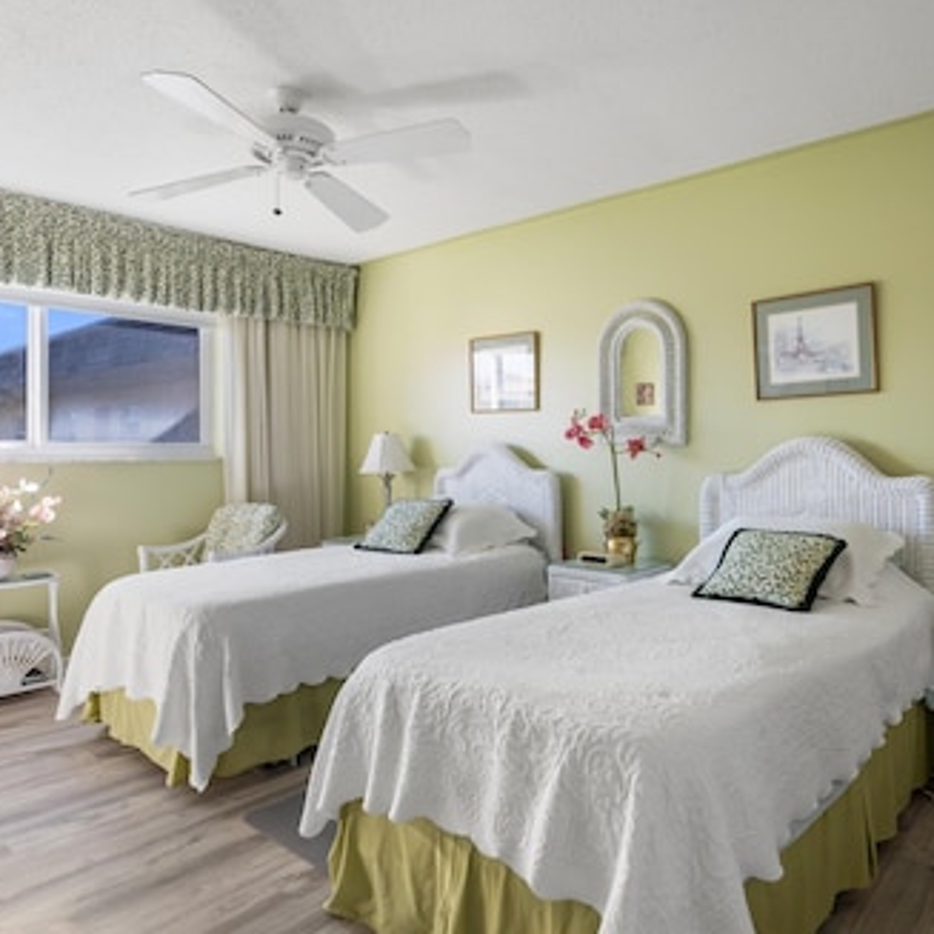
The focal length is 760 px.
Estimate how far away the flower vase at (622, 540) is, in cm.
368.4
